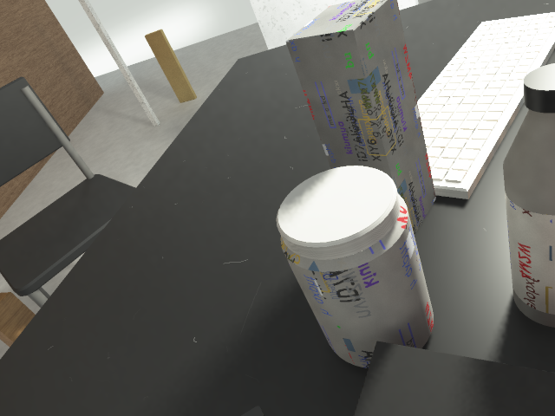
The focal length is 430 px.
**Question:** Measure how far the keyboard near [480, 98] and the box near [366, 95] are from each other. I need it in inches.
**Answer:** Roughly 11.2in

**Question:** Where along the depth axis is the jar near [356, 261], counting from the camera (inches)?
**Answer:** Roughly 10.2in

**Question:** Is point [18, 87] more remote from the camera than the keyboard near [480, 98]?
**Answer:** Yes

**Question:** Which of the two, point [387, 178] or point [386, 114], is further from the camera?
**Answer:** Point [386, 114]

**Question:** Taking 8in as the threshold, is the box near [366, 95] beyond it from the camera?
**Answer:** Yes

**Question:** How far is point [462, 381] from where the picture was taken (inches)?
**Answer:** Roughly 9.7in

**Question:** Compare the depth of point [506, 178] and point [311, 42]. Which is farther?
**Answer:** Point [311, 42]

